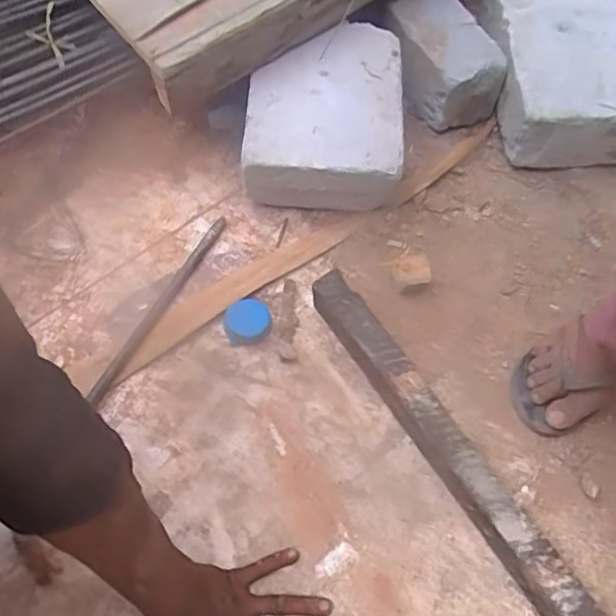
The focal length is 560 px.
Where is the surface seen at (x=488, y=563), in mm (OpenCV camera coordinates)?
(185, 261, 574)

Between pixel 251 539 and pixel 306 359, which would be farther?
pixel 306 359

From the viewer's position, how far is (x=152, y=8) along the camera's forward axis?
0.692 meters

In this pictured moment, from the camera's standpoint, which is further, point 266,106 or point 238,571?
point 266,106

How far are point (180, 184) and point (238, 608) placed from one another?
538 mm

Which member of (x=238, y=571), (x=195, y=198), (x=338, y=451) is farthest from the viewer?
(x=195, y=198)

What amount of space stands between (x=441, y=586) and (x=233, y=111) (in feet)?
2.098

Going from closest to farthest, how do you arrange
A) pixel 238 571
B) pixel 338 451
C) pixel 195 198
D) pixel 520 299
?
pixel 238 571
pixel 338 451
pixel 520 299
pixel 195 198

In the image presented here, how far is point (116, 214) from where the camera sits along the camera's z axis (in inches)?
30.41

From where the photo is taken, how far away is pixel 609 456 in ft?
2.001

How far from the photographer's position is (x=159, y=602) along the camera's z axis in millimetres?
455

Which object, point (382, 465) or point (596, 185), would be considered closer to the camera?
point (382, 465)

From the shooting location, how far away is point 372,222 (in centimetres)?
75.7

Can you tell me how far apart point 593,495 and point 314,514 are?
0.295 meters

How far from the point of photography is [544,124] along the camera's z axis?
2.285 ft

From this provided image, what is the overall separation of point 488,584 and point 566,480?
138 millimetres

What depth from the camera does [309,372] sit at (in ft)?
2.197

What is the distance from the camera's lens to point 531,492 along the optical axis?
596 mm

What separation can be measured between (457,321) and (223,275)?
30.1 cm

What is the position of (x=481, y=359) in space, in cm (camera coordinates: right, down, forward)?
(20.8, 6.2, 67.2)

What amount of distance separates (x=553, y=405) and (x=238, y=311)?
380 millimetres

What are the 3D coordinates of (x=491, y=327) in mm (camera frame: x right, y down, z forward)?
(226, 24, 691)

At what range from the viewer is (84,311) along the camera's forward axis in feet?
2.333
